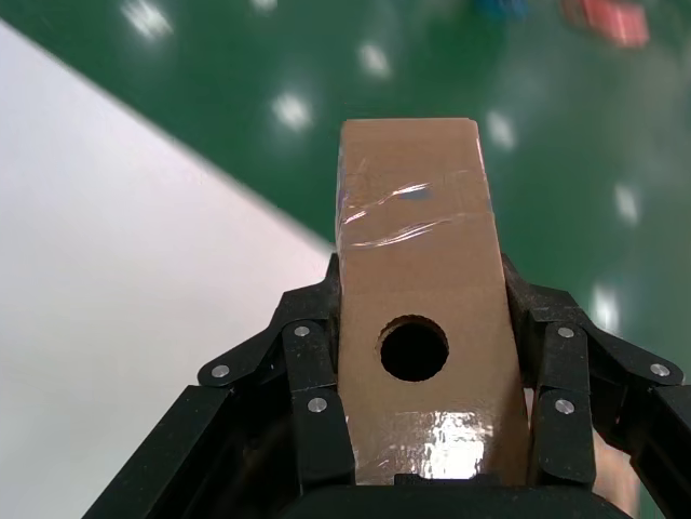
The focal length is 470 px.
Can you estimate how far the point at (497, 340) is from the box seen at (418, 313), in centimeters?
2.4 centimeters
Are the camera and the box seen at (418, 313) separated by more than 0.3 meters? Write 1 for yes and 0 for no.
0
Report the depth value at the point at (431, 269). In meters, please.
0.146 meters
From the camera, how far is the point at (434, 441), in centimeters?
12.2 centimeters
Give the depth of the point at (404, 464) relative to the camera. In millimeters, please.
120 millimeters
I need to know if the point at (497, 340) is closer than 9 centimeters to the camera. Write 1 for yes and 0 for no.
0
